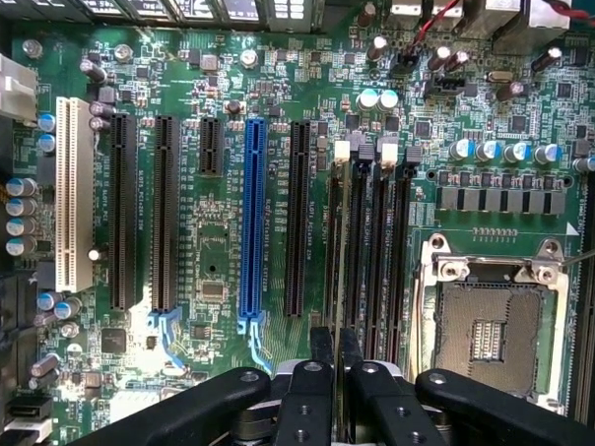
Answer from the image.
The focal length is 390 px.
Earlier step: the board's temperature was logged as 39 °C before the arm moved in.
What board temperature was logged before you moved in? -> The logged board temperature was 39 °C.
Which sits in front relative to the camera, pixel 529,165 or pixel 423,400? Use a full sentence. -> Weighing pixel 529,165 against pixel 423,400 for camera distance, the nearer is pixel 423,400.
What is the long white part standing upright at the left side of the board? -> It is a white expansion slot on the circuit board.
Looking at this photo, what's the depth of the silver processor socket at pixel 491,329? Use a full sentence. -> From where the picture was taken, the silver processor socket at pixel 491,329 is about 18.6 centimeters away.
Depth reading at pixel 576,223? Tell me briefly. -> Pixel 576,223 has a depth from the camera of 18.4 centimeters.
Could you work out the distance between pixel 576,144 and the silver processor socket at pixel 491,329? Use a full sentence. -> The vector from pixel 576,144 to the silver processor socket at pixel 491,329 has a length of 9.7 centimeters.
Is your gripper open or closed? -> My gripper is closed, or very nearly so, with its fingertips close together.
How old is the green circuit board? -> I can't tell from the photo.
